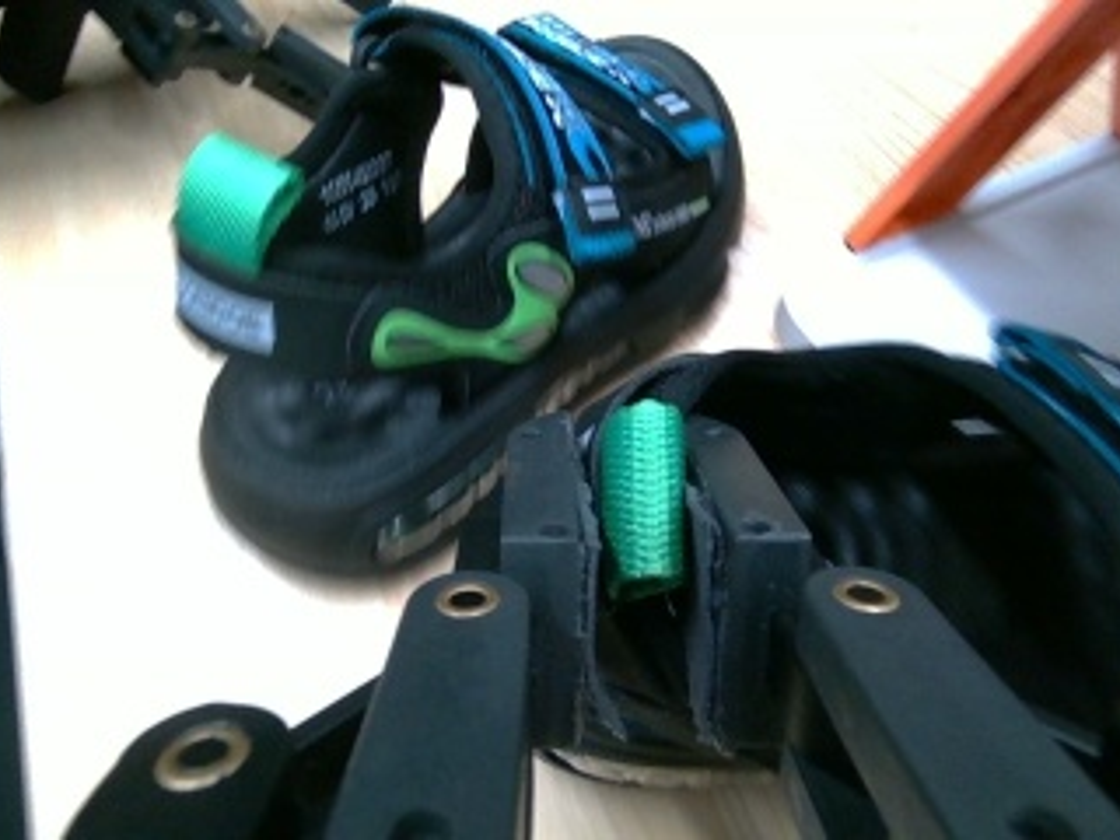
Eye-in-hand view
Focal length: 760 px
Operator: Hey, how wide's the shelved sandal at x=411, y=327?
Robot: ~86 millimeters
